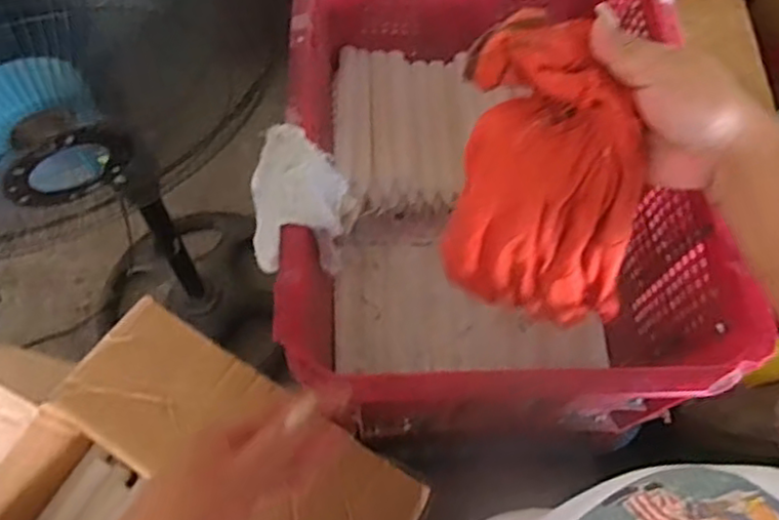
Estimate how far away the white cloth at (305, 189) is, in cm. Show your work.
Edge pixels: (274, 125), (274, 274)
Real size ~ 12.8 cm
Size in the image = 274 - 125 = 149 px
Focal length ~ 680 px
Distance = focal length * real size / size in the image = 680 * 12.8 / 149 = 58.4 cm
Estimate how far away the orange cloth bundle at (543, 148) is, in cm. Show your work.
Edge pixels: (575, 19), (533, 317)
Real size ~ 20.6 cm
Size in the image = sqrt((575 - 533)**2 + (317 - 19)**2) = 301 px
Distance = focal length * real size / size in the image = 680 * 20.6 / 301 = 46.5 cm
